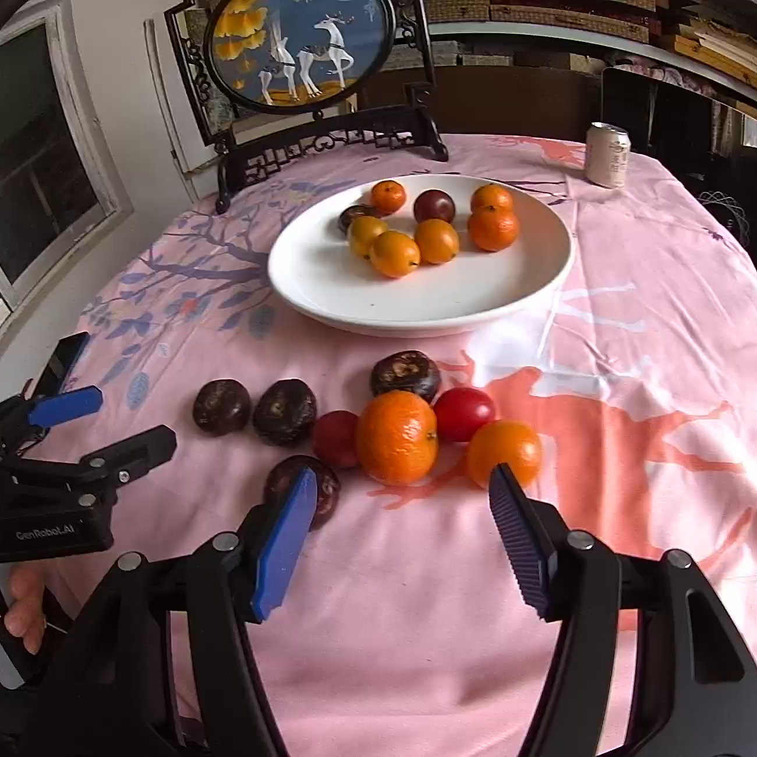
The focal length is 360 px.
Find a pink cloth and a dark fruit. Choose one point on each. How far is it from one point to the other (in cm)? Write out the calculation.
Pink cloth: at (664, 382), depth ≈ 19.3 cm
Dark fruit: at (285, 411), depth ≈ 19.6 cm
Difference across the image ≈ 24.1 cm
Depth difference = 19.6 − 19.3 = 0.3 cm
Straight-line distance = √(difference across the image² + depth difference²) = √(24.1² + 0.3²) = 24.1 cm
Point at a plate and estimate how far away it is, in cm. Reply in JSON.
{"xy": [314, 269], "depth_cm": 30.1}
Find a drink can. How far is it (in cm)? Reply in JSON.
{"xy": [608, 143], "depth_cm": 34.6}
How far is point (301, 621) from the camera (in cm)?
13.8
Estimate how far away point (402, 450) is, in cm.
15.8
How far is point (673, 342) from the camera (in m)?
0.21
